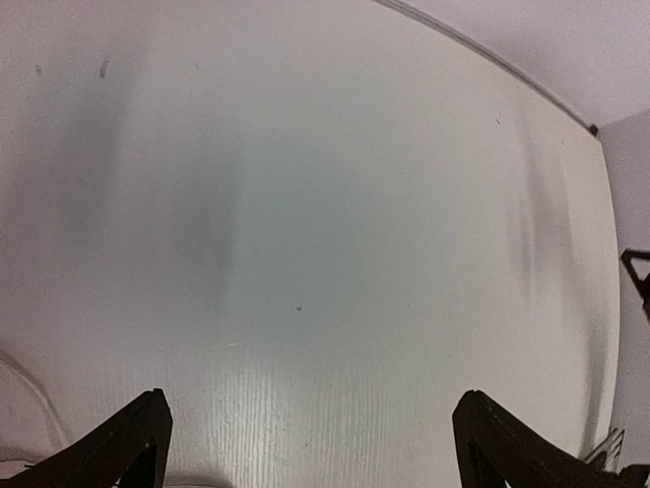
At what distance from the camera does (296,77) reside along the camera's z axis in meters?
0.300

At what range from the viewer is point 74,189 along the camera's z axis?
0.695 feet

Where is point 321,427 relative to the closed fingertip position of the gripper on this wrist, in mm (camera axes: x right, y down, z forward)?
(4, 107, 167)

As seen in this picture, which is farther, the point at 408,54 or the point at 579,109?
the point at 579,109

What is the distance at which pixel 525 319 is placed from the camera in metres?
0.387

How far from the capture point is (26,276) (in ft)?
0.619

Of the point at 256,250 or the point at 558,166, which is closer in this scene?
the point at 256,250

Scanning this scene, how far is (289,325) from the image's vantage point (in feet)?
0.868

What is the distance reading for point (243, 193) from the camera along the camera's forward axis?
0.265m

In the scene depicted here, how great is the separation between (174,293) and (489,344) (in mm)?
334

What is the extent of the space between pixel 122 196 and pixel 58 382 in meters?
0.147

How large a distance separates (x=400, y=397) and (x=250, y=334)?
157mm

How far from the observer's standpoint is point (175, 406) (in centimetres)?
22.0

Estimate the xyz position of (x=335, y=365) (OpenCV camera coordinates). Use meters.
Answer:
(0.016, 0.106, 0.275)

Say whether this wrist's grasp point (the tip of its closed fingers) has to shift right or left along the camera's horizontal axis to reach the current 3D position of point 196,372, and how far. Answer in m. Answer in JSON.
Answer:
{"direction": "left", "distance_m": 0.088}

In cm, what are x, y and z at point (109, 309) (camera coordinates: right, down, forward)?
(-14.7, 5.1, 21.2)

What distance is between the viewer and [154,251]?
23.2cm

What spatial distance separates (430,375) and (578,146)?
1.894 ft

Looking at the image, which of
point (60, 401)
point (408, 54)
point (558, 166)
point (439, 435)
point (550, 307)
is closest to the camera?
point (60, 401)

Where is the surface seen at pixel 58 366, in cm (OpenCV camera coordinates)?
(-18.5, 9.2, 18.9)

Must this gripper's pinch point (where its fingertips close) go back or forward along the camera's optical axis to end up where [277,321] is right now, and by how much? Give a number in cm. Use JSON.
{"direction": "forward", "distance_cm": 16.8}

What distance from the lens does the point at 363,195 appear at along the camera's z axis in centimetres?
30.9

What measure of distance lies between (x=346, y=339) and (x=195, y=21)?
0.319m

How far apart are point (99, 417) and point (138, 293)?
0.101m

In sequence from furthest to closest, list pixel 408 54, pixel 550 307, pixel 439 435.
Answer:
pixel 550 307
pixel 408 54
pixel 439 435

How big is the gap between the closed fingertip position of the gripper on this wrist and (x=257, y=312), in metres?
0.169

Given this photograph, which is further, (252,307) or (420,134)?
(420,134)
